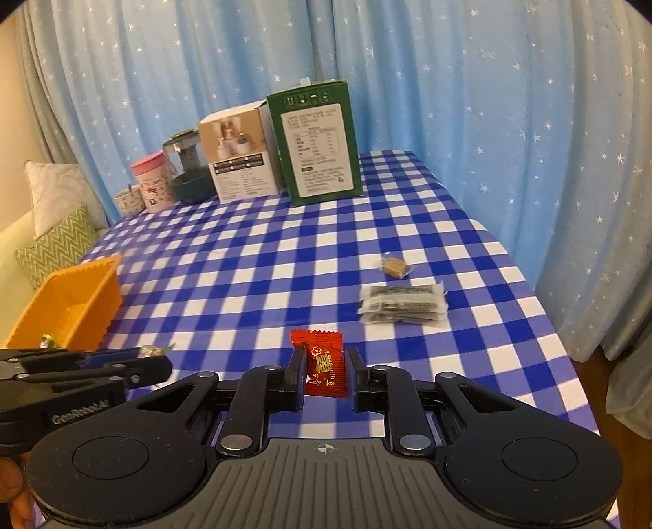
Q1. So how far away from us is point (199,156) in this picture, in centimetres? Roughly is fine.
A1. 62 cm.

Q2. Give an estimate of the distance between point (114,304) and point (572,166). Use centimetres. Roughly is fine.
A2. 111 cm.

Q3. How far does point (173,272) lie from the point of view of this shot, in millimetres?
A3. 440 mm.

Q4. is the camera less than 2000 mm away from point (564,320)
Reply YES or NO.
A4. YES.

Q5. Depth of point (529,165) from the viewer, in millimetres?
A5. 665 mm.

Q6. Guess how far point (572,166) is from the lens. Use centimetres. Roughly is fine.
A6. 60 cm.

